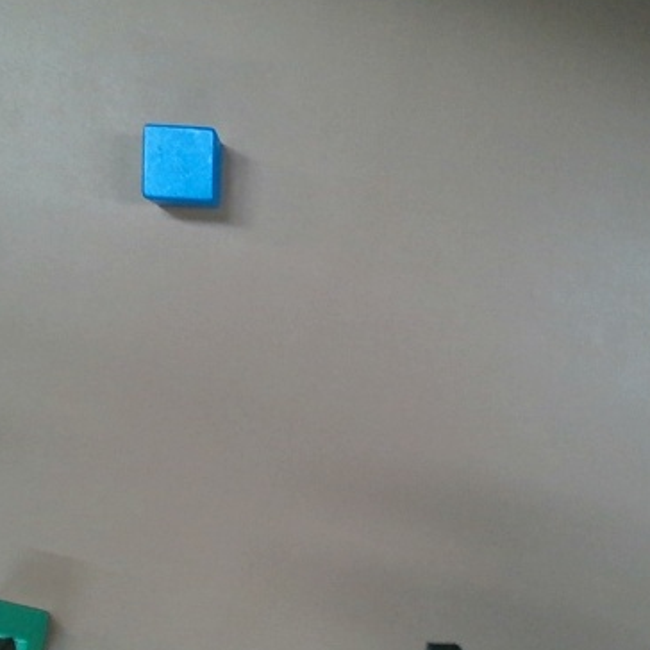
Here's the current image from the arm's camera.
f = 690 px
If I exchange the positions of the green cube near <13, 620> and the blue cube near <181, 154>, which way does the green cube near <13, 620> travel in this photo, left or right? Right
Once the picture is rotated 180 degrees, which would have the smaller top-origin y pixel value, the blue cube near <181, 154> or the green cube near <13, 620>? The green cube
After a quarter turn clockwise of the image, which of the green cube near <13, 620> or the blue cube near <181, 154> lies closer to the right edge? The blue cube
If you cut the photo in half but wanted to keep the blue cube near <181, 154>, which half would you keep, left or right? Left
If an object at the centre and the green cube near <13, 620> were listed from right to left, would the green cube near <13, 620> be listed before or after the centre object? After
